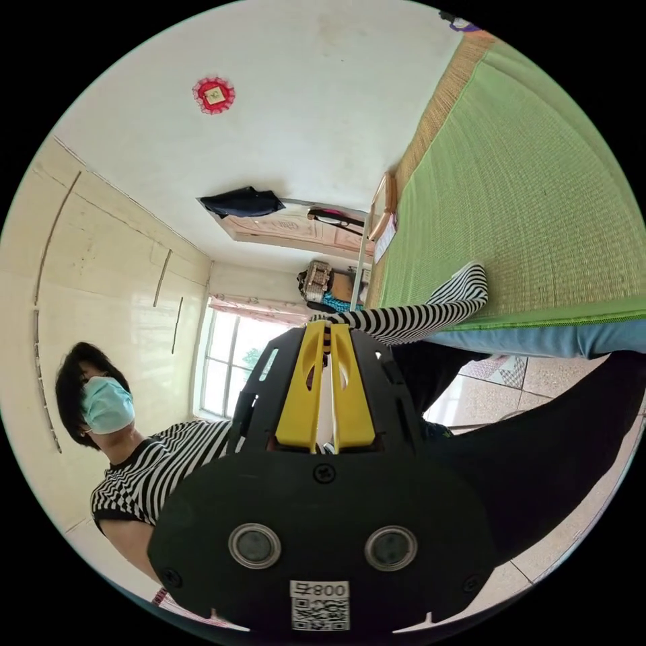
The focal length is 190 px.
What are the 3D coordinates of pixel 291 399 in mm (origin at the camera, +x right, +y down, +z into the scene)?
(-14, 29, 72)

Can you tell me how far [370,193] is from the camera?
4.350ft

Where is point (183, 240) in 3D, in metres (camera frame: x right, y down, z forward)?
(-2.638, -1.602, 2.631)

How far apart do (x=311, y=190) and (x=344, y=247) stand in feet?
3.987

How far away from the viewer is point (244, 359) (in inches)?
155.19

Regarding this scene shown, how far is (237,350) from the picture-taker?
3931mm

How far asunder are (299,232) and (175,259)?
7.736ft

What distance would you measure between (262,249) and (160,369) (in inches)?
116.73

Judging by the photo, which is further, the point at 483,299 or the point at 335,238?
the point at 335,238

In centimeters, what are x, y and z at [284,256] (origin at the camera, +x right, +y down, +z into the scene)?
(-73.1, -120.7, 301.6)

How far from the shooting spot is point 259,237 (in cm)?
262.1

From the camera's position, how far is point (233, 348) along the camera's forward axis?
3.924 meters

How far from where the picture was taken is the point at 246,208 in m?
1.554

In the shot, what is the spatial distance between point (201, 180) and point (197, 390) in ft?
14.284

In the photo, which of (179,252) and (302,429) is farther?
(179,252)

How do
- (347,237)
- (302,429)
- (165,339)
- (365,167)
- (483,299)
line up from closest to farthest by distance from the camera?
(302,429) → (483,299) → (365,167) → (347,237) → (165,339)

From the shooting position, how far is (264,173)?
123.1cm

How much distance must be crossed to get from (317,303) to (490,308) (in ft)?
10.556

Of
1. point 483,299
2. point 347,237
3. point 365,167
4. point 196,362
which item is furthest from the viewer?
point 196,362

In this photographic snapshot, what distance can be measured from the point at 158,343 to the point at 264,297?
226.8cm

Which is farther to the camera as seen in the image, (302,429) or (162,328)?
(162,328)

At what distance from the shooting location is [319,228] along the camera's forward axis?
215.2 centimetres

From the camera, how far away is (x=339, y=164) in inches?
42.37
